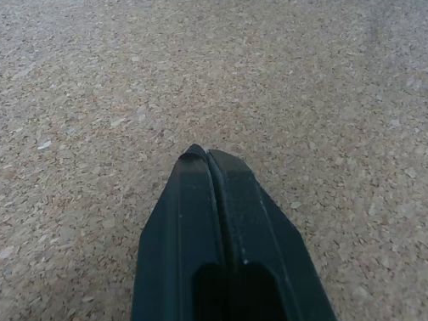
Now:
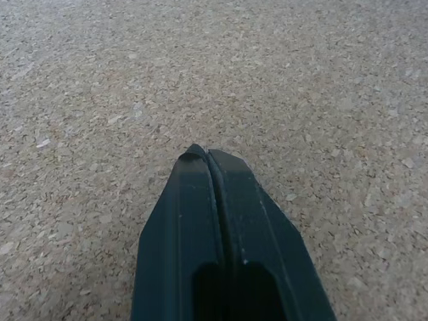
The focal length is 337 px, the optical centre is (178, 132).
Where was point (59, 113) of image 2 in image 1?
[61, 115]
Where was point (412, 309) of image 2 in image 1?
[417, 320]
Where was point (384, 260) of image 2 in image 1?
[388, 270]
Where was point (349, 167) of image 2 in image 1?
[353, 176]
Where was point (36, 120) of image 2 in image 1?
[37, 121]
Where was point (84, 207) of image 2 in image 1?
[86, 211]
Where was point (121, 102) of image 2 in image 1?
[124, 105]
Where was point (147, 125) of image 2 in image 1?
[150, 129]
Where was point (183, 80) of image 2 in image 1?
[186, 84]
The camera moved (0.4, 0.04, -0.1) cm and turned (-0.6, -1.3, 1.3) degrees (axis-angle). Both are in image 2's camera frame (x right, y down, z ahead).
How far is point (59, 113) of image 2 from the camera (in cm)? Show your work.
Match in image 1: (61, 115)
Lens distortion: small
Without the rotation = (61, 115) rotated by (0.6, 1.3, -1.3) degrees = (69, 114)
Shift in x = 69 - 59 = 10 px
Pixels from centre = 69 - 178 = -109 px
Depth = (focal length * move right - pixels from centre * move ahead) / shift = (337 * 0.4 - (-109) * (-0.1)) / 10 = (134.8 - 10.9) / 10 = 123.9 / 10 = 12.4 cm
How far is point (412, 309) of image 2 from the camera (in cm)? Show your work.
Match in image 1: (417, 320)
Lens distortion: too large to triangulate
Depth: about 8.0 cm
